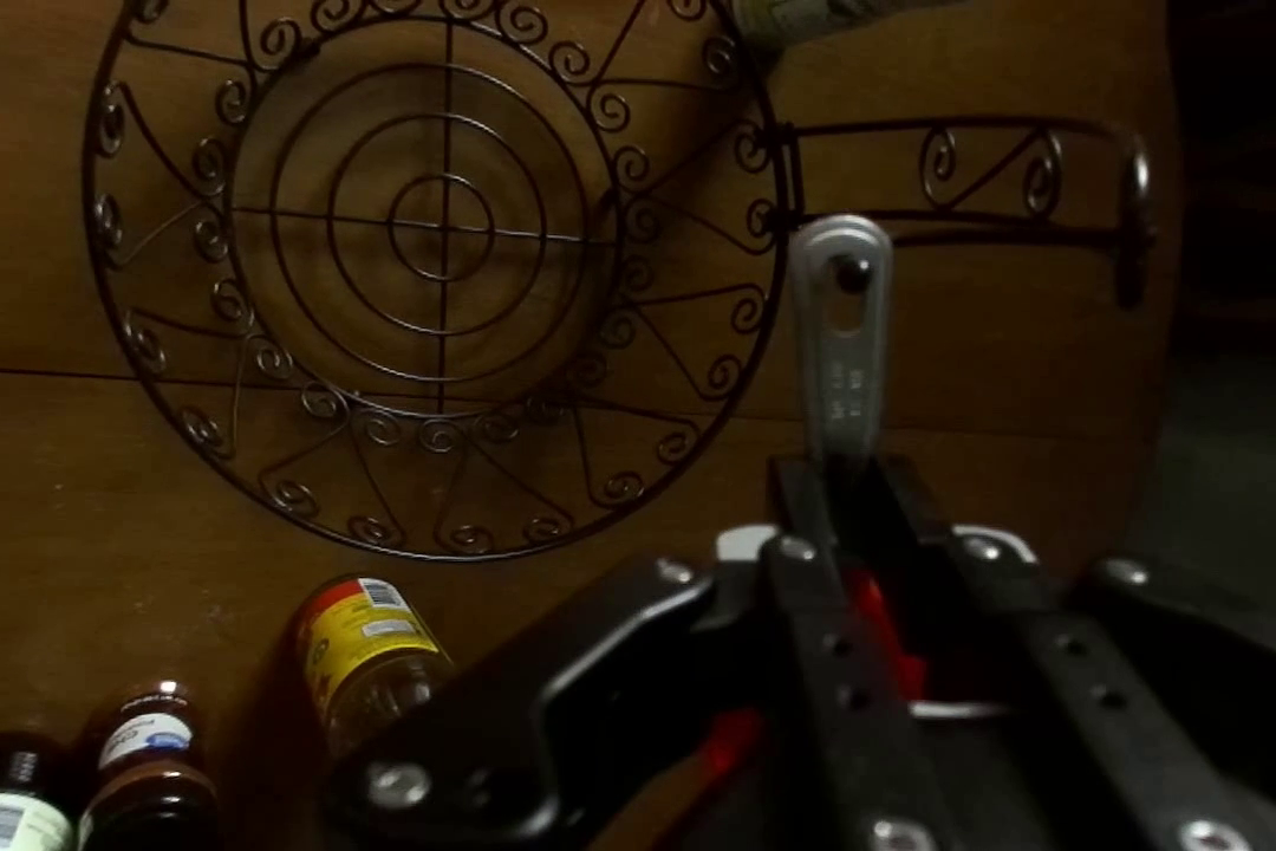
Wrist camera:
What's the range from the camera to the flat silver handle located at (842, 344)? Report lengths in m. ~0.154 m.
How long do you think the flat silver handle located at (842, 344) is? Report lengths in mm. ~44 mm.
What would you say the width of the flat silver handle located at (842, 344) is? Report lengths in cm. ~1.6 cm.
